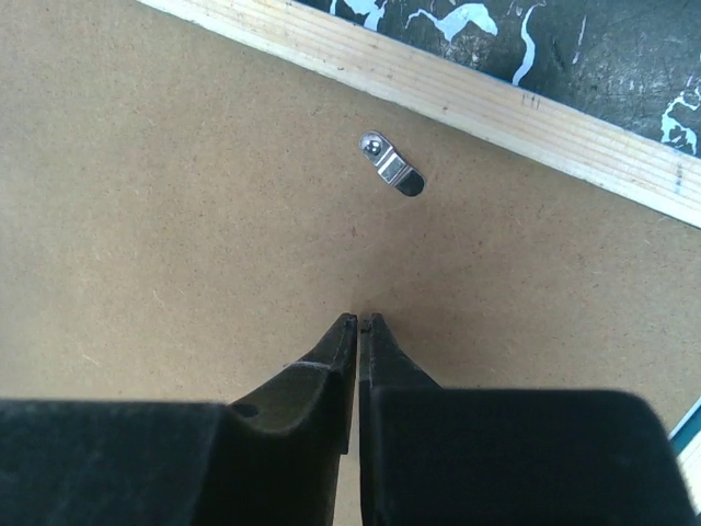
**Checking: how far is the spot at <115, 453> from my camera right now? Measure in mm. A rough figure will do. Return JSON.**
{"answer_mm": 32}

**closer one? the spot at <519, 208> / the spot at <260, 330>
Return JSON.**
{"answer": "spot at <519, 208>"}

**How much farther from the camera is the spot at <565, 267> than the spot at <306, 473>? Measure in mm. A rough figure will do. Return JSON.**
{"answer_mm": 62}

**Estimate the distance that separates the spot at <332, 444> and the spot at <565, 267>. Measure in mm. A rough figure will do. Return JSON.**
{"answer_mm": 78}

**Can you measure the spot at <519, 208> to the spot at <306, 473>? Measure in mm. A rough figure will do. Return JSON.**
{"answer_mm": 91}

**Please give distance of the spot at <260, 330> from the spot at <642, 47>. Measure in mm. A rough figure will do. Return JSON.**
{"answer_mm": 141}

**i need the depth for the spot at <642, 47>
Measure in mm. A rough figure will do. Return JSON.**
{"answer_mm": 114}

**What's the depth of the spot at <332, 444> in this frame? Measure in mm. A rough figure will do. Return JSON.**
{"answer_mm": 97}

